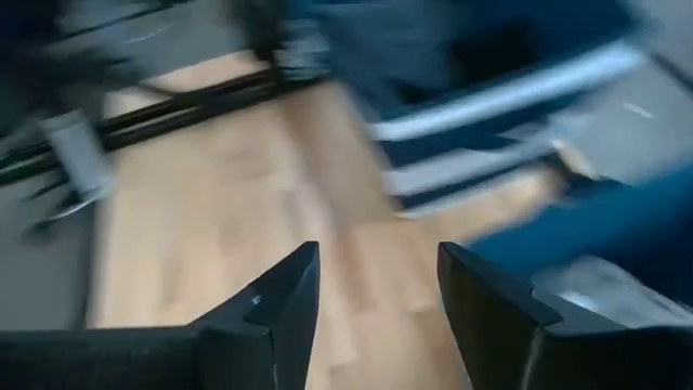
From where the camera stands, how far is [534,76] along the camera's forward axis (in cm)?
30.0

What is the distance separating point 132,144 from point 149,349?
776 mm

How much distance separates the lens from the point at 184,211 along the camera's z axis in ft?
1.930

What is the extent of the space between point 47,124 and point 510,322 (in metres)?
0.779

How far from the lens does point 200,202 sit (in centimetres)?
59.4

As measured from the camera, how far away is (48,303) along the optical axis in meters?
0.538

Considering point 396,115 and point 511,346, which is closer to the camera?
point 511,346

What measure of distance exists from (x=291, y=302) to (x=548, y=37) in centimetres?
50.7

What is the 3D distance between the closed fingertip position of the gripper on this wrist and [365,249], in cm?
40.6

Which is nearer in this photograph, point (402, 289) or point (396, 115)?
point (396, 115)

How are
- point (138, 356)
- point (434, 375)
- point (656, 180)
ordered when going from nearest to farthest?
point (138, 356)
point (656, 180)
point (434, 375)

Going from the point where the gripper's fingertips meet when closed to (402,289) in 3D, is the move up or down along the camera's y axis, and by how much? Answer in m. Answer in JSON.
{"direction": "down", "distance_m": 0.108}

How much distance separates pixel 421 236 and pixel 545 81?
0.871ft

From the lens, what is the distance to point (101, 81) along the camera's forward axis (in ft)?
1.928

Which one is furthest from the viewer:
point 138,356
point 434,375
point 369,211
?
point 369,211

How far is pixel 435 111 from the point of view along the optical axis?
30.7cm

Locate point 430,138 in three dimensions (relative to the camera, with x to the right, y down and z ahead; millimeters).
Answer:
(76, -57, 344)

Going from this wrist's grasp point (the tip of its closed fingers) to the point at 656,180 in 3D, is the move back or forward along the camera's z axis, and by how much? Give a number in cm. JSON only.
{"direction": "forward", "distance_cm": 15.8}

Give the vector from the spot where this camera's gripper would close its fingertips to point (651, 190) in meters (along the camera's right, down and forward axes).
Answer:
(0.226, -0.023, 0.167)

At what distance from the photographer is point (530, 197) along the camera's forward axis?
1.677ft

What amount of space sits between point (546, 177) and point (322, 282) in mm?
367

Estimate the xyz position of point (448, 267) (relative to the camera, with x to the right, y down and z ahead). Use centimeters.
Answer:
(2.6, 1.9, 9.6)

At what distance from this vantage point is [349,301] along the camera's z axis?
0.478 m

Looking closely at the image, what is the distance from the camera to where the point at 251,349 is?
1.98 inches

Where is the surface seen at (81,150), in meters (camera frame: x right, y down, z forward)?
(-0.495, -0.084, 0.633)

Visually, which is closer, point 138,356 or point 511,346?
point 138,356

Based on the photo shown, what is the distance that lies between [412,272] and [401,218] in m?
0.083
